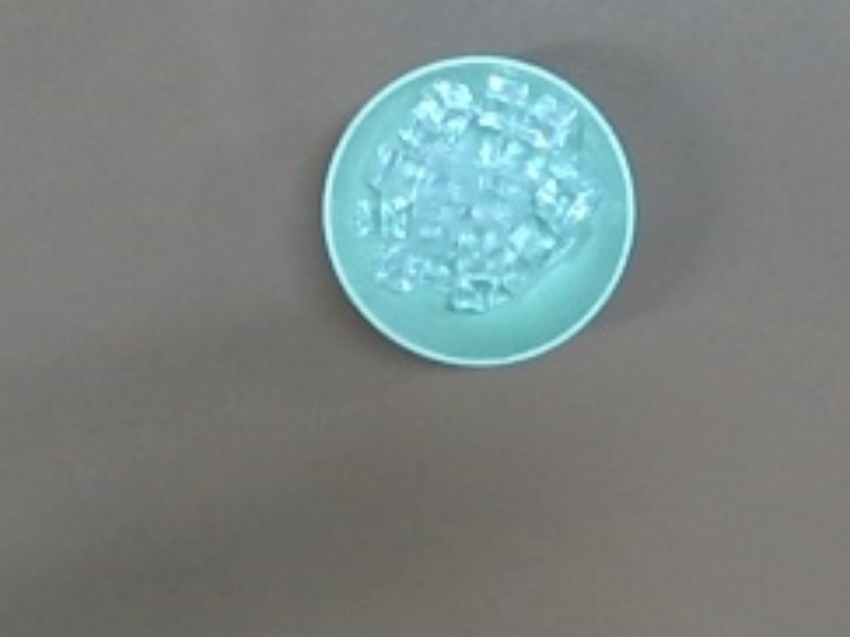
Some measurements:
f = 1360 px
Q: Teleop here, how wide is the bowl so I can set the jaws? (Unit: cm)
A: About 14 cm, judging by the image.
